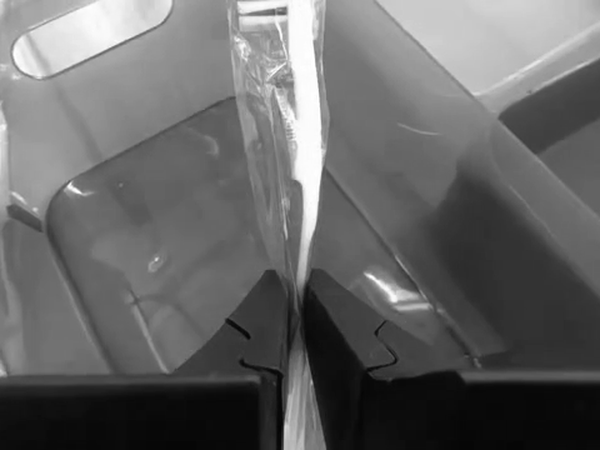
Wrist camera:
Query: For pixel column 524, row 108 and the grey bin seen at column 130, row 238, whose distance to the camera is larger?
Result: grey bin seen at column 130, row 238
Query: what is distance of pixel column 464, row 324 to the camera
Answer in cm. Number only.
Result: 16.4
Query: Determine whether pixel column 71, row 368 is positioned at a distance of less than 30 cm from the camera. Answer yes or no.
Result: Yes
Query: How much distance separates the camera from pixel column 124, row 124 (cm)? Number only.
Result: 18.0
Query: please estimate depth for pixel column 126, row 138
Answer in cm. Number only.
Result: 17.9
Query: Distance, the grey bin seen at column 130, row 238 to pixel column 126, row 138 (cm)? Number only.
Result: 4.7
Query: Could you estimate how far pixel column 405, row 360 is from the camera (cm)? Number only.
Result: 6.2
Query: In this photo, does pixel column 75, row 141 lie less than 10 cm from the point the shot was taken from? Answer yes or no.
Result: No
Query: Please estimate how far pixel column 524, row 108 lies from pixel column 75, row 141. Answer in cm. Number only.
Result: 17.7
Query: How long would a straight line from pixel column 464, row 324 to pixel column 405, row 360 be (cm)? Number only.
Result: 11.4
